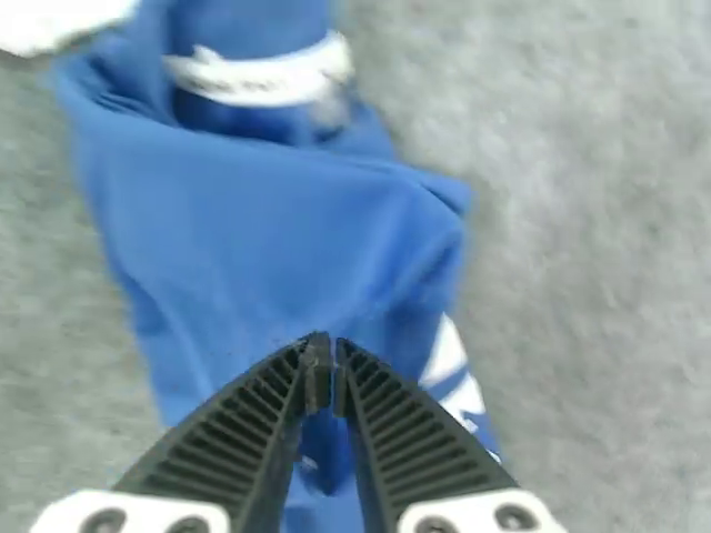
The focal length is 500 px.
Input: depth check: the spot at pixel (408, 498) vs the spot at pixel (416, 151), which is farther
A. the spot at pixel (408, 498) B. the spot at pixel (416, 151)
Output: B
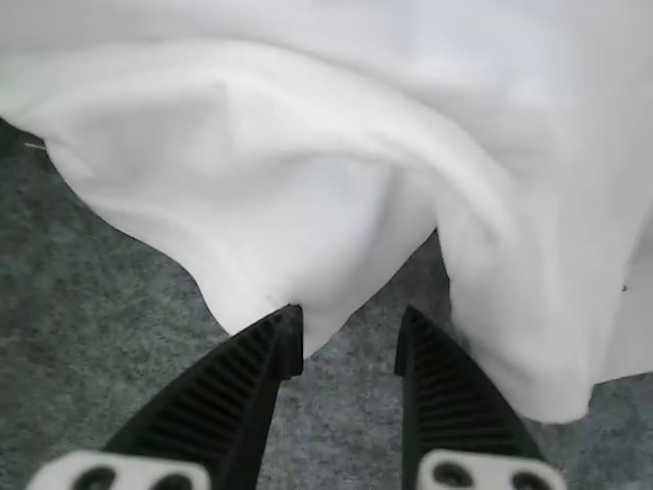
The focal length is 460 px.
Input: depth check: the spot at pixel (22, 316) vs the spot at pixel (596, 475), which is farther
A. the spot at pixel (596, 475) B. the spot at pixel (22, 316)
Output: A
